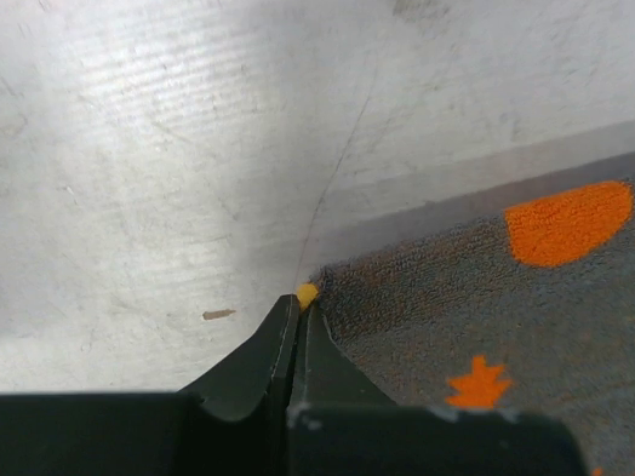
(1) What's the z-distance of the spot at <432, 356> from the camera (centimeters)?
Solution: 19.0
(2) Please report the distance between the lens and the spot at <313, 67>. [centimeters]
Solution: 15.6
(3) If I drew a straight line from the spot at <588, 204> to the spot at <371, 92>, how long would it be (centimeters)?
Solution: 8.9
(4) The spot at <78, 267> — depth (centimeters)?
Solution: 17.4
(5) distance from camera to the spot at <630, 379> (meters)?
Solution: 0.197
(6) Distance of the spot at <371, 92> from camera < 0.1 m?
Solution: no
